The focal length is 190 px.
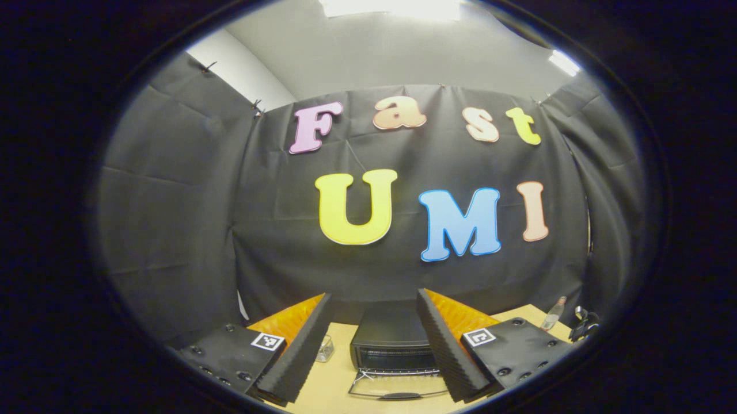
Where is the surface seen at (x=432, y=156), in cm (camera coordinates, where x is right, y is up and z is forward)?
(27.2, 26.6, 72.6)

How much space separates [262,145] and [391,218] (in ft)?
2.899

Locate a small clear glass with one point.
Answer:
(326,348)

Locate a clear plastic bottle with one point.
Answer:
(553, 313)

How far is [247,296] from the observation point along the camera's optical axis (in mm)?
764

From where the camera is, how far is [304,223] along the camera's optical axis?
2.446ft

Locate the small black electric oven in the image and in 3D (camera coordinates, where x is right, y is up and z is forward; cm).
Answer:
(391, 342), at (5.6, -36.6, 33.7)

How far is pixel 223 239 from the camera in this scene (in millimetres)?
681

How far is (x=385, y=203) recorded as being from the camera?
712mm

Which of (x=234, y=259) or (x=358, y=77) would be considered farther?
(x=358, y=77)

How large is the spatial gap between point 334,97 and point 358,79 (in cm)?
146.5

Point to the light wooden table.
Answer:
(340, 379)

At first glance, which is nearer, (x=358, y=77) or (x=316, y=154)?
(x=316, y=154)

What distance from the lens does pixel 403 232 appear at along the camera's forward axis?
2.263 feet

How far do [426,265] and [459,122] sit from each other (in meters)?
0.756

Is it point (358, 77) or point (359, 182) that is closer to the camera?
point (359, 182)

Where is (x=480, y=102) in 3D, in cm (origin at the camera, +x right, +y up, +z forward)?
(62.8, 69.0, 71.7)

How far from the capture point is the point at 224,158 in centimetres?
73.8

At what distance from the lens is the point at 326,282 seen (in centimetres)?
69.7

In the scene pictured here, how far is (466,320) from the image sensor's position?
8.3cm

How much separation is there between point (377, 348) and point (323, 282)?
0.434 meters
